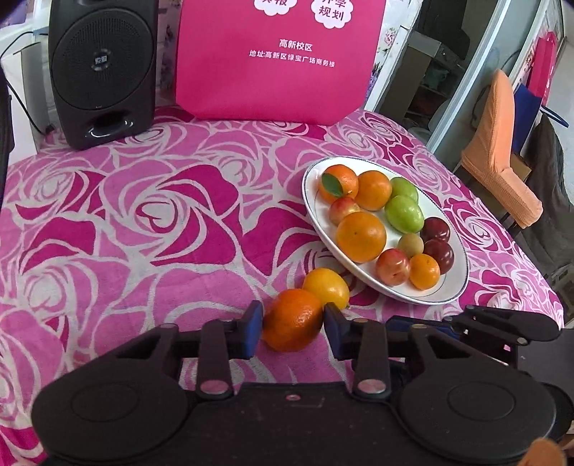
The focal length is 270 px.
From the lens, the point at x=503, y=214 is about 117.6cm away.
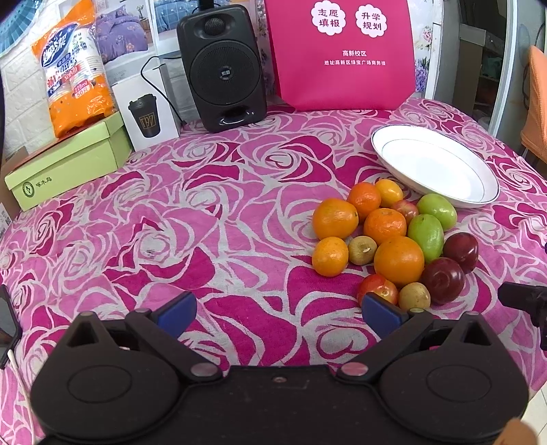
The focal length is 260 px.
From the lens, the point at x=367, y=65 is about 38.1cm away.
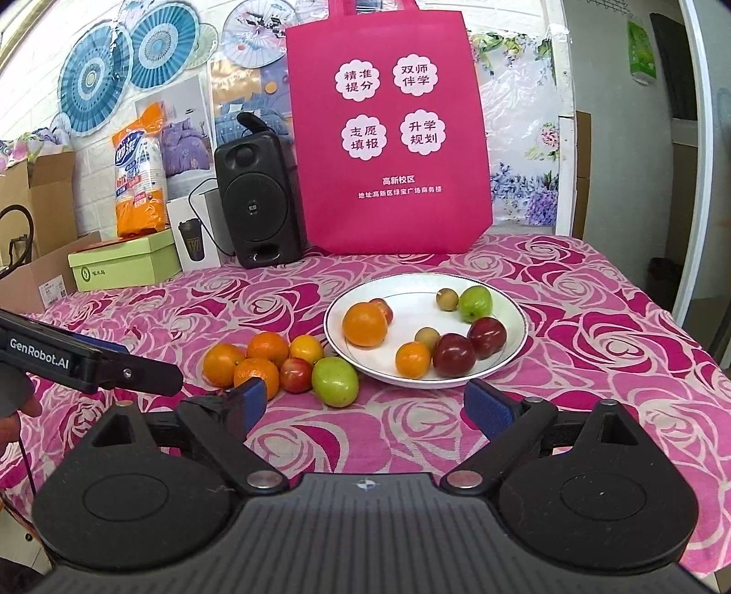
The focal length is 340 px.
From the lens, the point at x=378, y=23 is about 41.1cm away.
